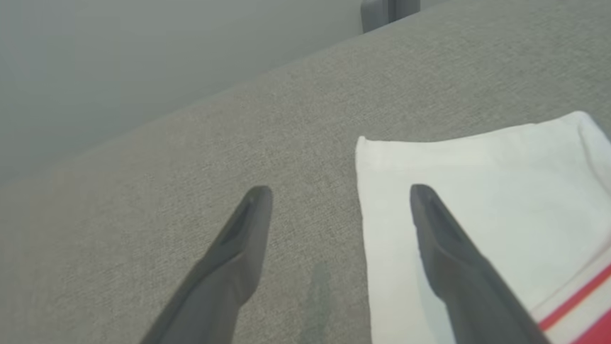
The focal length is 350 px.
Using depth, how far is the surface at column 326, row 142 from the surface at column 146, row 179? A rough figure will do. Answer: 12 cm
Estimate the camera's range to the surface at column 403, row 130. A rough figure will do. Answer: 21 cm
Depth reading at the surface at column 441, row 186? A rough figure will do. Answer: 18 cm
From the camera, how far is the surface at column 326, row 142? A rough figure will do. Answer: 22 cm
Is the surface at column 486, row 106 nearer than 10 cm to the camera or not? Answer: no
